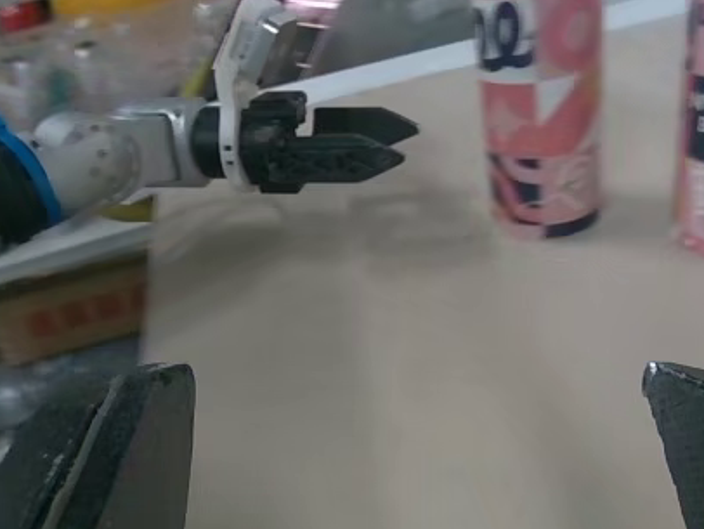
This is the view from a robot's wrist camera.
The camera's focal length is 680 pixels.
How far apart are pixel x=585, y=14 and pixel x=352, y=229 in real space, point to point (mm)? about 195 mm
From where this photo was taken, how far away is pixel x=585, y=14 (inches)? about 13.3 in
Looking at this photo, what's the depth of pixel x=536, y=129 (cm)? about 36.1 cm
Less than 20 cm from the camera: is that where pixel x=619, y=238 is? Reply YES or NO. NO
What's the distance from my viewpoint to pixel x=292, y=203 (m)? about 0.517 m
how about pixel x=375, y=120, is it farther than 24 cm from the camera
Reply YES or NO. YES
